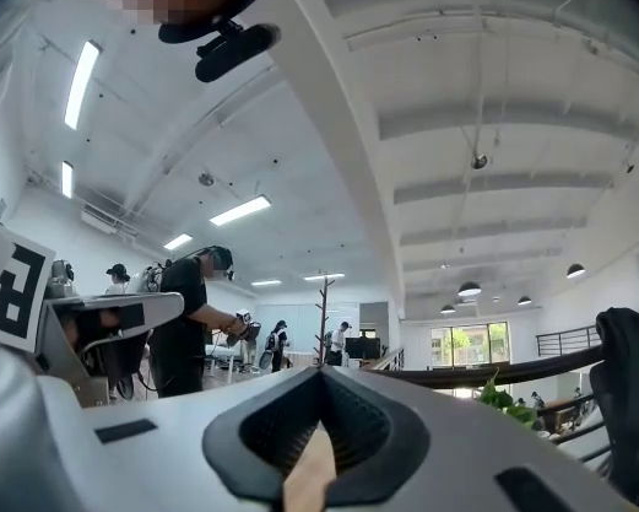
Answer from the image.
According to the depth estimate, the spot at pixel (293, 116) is 7.3 ft from the camera.
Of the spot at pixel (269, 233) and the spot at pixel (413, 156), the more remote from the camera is the spot at pixel (269, 233).
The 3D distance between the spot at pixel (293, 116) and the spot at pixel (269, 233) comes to 10.9 ft.
